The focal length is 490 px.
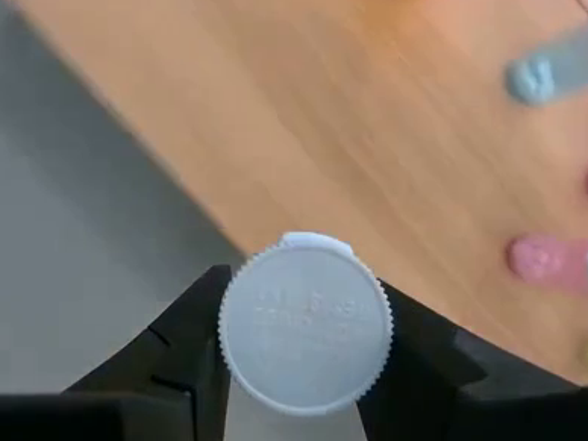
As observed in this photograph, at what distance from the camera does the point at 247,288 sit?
0.246 ft

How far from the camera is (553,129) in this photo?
0.792ft

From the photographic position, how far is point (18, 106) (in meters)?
0.255

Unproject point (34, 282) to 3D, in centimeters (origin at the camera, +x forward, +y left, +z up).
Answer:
(25.9, 14.2, -3.4)

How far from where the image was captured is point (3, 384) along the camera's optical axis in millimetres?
258

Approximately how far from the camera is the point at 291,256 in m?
0.076

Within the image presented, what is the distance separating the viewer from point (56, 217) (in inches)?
10.19

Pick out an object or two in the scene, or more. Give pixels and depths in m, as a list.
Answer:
- blue vial (556, 71): 0.212 m
- white cap (306, 319): 0.075 m
- light-brown wooden shelf (268, 106): 0.227 m

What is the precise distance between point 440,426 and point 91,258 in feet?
0.772

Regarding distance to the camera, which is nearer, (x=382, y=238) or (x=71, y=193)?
(x=382, y=238)

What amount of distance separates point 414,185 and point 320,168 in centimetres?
4.4

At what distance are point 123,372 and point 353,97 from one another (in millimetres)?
192

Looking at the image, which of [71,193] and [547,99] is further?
[71,193]

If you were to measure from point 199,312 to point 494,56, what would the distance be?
0.211m

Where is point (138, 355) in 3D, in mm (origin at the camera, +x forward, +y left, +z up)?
(67, 21, -19)

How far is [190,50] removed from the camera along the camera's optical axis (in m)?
0.222

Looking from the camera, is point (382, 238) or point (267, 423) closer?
point (382, 238)

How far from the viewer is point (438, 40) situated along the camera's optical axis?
23.4cm
